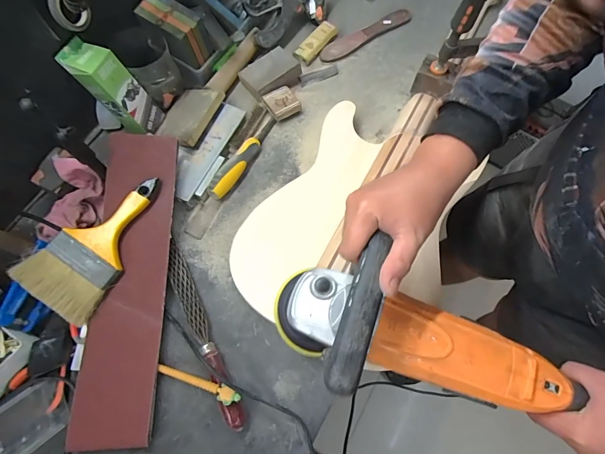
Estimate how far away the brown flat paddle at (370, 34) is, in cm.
71.0
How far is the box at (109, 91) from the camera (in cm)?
54.7
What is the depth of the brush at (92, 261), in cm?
49.1
